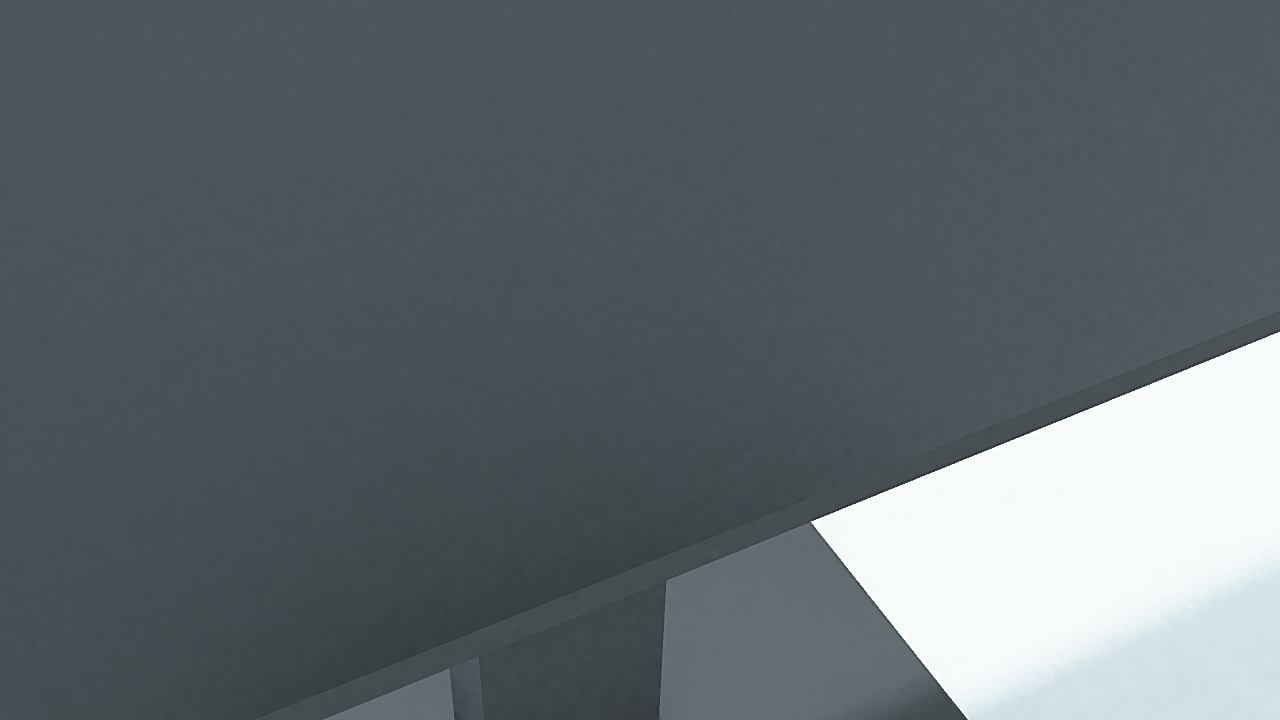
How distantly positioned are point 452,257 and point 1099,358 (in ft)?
0.71

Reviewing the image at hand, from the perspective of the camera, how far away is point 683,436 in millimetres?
369

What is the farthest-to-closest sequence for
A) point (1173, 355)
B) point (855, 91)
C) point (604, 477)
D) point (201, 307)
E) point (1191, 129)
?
point (1173, 355), point (1191, 129), point (604, 477), point (855, 91), point (201, 307)

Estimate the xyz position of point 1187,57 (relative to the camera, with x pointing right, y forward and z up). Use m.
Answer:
(0.130, 0.370, 0.072)

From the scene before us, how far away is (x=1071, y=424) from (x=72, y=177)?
411 mm

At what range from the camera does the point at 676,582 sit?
50.2 centimetres

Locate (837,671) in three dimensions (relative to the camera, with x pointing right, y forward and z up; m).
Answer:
(0.060, 0.478, -0.095)

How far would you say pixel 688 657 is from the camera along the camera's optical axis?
0.48 metres

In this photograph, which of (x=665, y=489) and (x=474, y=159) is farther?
(x=665, y=489)

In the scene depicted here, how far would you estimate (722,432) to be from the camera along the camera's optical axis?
1.230 ft

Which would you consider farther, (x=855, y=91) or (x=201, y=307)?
(x=855, y=91)

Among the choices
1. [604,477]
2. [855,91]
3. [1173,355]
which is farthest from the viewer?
[1173,355]

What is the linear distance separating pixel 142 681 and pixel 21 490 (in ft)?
0.21

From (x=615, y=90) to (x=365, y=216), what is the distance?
0.05m

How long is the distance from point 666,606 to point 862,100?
0.22 meters

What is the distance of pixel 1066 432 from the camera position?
569 mm

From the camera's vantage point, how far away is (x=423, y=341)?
0.31 m

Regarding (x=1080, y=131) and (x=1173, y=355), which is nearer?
(x=1080, y=131)

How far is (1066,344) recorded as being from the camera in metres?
0.42

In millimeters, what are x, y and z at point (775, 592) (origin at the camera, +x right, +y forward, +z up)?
(43, 500, -74)

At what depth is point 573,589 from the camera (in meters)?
0.39

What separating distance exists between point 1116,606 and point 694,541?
0.606 ft

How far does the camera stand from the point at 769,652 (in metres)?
0.48
